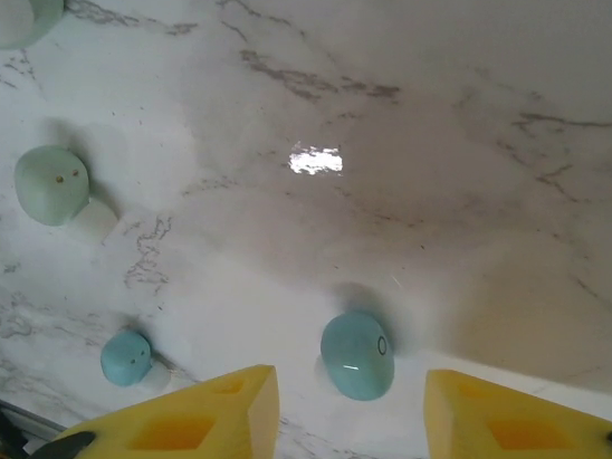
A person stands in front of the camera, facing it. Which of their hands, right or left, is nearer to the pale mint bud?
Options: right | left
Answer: right
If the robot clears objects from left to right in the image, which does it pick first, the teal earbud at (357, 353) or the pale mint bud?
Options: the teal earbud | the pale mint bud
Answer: the pale mint bud
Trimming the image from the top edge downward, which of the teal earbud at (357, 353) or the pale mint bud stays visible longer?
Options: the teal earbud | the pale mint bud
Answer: the teal earbud
